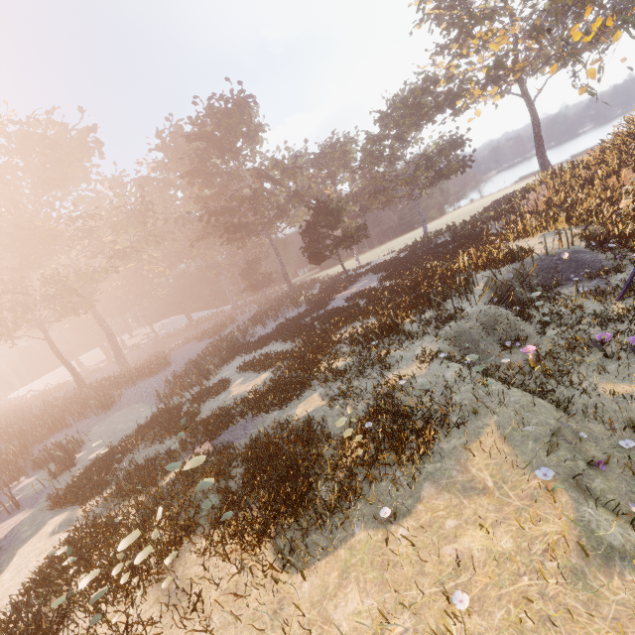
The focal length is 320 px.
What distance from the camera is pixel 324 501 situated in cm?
659

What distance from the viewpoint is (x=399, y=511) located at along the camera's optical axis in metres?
5.95

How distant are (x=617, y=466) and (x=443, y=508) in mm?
3476

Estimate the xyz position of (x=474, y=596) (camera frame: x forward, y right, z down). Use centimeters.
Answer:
(433, 214, 381)

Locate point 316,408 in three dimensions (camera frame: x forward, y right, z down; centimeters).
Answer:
(1120, -5, 320)

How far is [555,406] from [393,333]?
293 inches

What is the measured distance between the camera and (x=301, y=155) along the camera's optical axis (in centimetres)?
4316

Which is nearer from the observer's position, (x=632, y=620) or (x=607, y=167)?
(x=632, y=620)

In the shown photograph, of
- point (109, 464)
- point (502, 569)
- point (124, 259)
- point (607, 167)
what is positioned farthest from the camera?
point (124, 259)

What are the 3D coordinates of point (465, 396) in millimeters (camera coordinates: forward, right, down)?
(8156, 3810, 2026)

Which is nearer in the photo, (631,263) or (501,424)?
(501,424)

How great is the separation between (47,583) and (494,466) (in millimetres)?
11164

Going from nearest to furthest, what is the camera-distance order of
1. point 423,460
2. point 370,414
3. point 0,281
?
point 423,460
point 370,414
point 0,281

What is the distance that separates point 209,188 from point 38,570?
45428mm

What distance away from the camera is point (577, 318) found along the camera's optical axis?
11.0 m

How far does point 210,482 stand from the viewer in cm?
668

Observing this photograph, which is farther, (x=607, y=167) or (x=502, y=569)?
(x=607, y=167)

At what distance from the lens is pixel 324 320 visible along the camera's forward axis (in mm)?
21062

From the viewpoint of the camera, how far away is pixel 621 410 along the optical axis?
277 inches

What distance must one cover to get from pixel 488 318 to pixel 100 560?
14.3 meters

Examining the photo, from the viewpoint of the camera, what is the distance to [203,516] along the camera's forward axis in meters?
8.16

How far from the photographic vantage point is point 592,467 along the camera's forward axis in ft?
19.0

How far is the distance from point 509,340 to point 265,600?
34.7 ft
